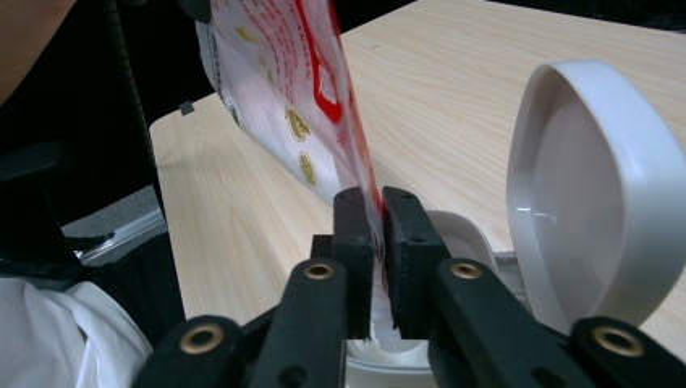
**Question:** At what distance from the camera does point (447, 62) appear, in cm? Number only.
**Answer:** 48.0

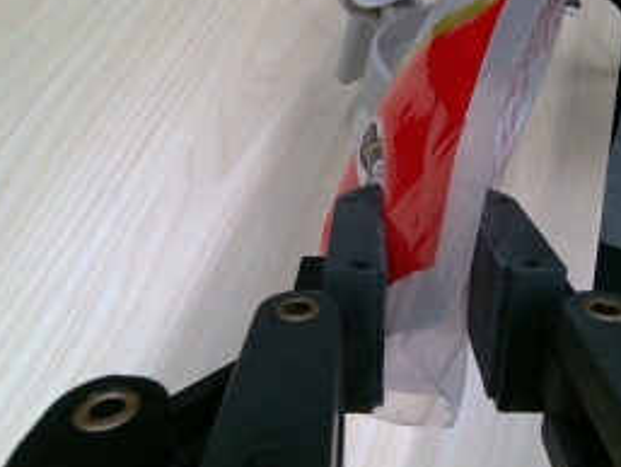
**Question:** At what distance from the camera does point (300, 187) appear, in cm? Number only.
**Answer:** 33.2

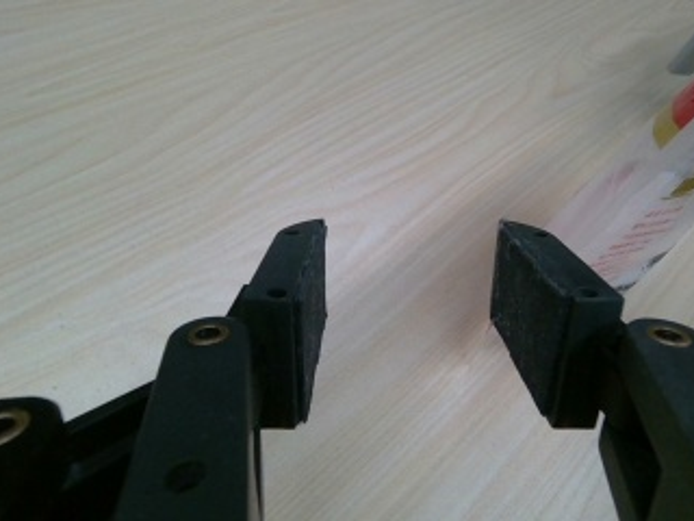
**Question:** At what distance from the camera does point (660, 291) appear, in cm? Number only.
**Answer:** 25.6

